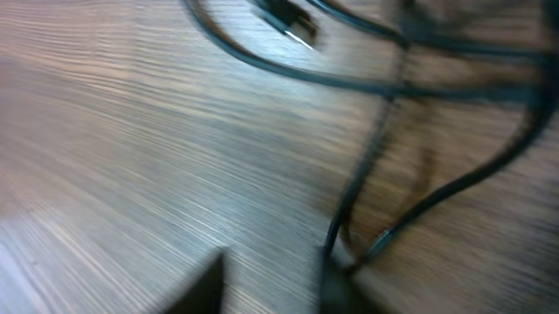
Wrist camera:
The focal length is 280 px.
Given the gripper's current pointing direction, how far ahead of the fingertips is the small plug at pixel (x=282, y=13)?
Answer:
4.6cm
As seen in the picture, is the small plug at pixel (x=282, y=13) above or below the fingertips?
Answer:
above
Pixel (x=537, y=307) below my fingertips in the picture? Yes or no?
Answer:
yes
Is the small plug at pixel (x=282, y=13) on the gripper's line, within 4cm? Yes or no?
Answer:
no
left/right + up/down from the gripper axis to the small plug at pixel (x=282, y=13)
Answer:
0.2cm right; 7.6cm up
